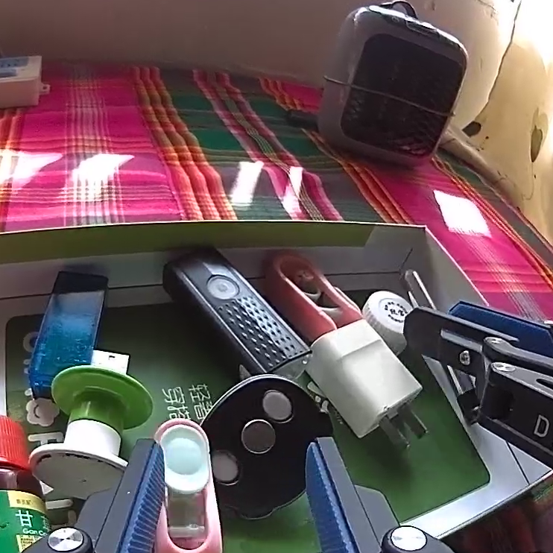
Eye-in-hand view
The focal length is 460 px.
Query: Suppose the white plug stays put and the green spool is blown toward it. Would the green spool drift to the right in the photo?
Result: yes
Query: Suppose the white plug slid a tiny bit left within the picture. Would its on-screen distance from the black fob grow?
Result: no
Query: If the green spool were slid straight toward the black remote, would it move left or right across the image?
Result: right
Query: To drag the pink holder located at <188, 501> away from the centre of the photo, which way should it be pulled, left or right?
Result: left
